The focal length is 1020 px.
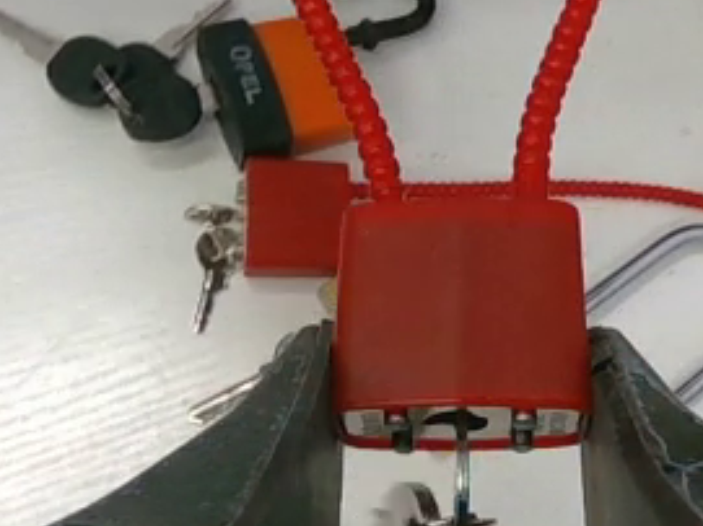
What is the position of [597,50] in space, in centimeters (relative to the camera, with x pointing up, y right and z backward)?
(7.5, 8.7, -34.8)

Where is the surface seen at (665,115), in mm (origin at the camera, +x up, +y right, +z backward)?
(51, 109, -340)

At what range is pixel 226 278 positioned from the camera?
0.306 metres

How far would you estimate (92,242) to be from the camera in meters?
0.308

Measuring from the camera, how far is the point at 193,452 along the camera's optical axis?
0.329ft

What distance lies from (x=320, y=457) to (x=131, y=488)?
0.021m

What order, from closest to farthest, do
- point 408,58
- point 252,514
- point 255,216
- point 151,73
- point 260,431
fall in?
point 252,514 < point 260,431 < point 255,216 < point 151,73 < point 408,58

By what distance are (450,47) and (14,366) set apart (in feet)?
0.556

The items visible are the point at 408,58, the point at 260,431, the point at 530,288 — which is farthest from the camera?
the point at 408,58

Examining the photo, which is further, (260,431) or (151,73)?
(151,73)

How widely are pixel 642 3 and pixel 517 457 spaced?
0.174 m

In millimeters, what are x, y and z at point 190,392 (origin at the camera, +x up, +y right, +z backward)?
(-36, -44, -294)

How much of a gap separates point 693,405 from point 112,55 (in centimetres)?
20.8

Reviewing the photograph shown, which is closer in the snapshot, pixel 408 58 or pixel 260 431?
pixel 260 431

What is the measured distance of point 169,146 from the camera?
0.321 metres

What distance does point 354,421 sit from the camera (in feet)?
0.423

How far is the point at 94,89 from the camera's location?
316 millimetres

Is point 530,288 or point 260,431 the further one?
point 530,288

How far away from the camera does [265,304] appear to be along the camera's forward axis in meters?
0.304

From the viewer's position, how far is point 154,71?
12.58 inches

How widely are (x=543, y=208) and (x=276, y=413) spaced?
4.8cm

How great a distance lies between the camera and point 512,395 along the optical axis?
0.122 metres
